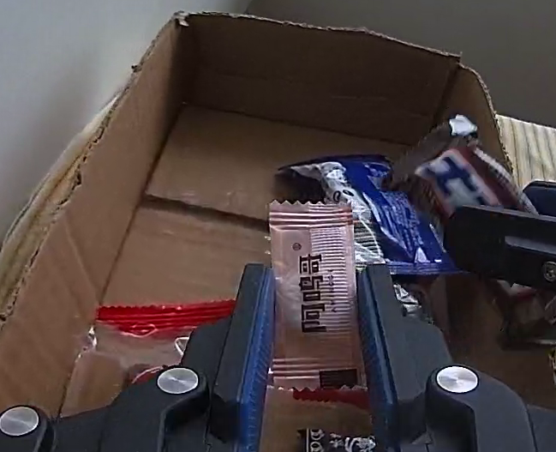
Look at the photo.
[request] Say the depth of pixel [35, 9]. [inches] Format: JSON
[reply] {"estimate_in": 7.6}
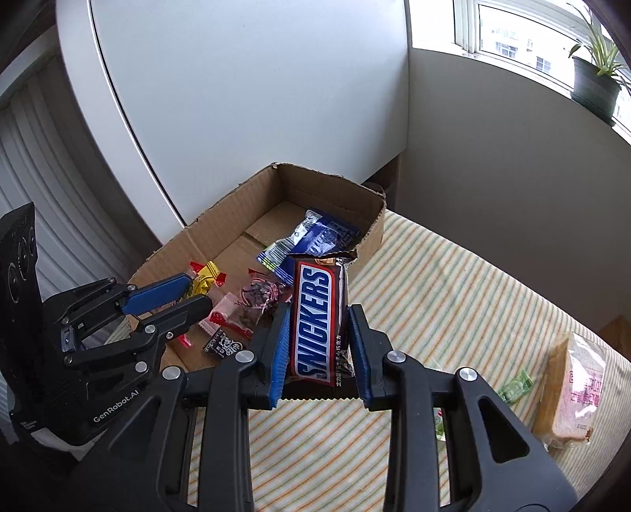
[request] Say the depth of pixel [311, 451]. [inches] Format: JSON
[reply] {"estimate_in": 5.7}
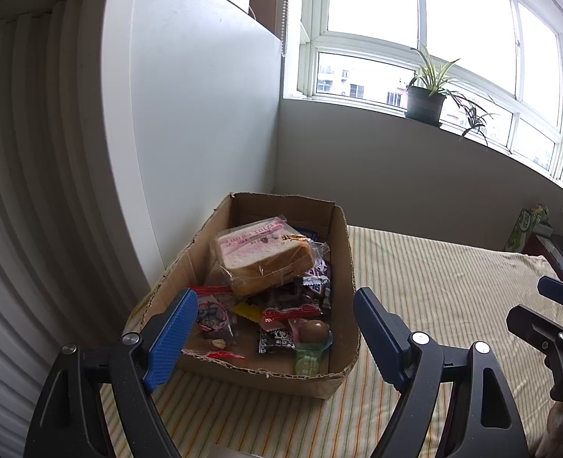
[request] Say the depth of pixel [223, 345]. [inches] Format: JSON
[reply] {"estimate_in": 7.3}
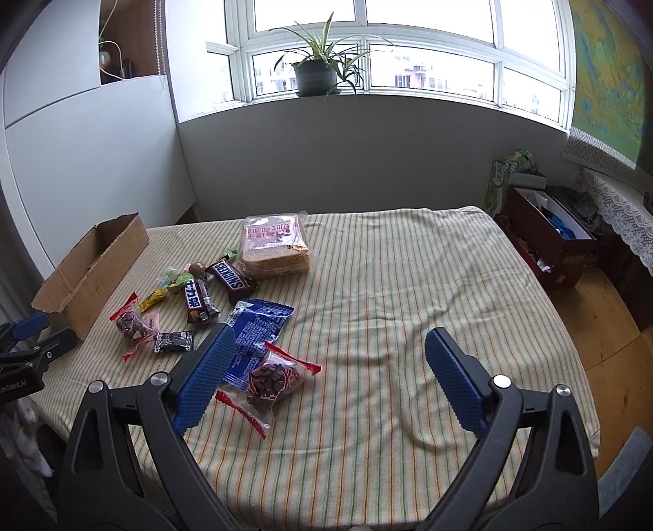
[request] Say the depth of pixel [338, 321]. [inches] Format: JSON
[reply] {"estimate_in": 9.9}
